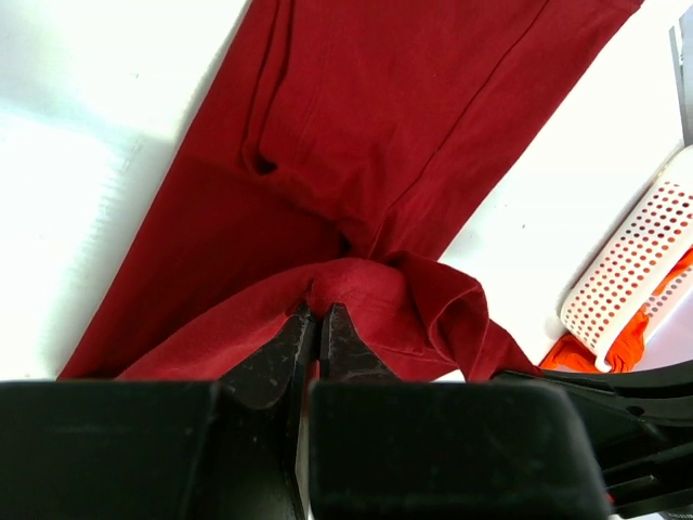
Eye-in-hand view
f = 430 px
Operator: From the camera, how far is the spot at <249, 364>?
Robot: 91mm.
Operator: is the spot at <531, 281> behind the spot at <155, 170> depth-wise
Robot: Yes.
Operator: how far between the spot at <471, 117> and the spot at <531, 281>
Robot: 298mm.
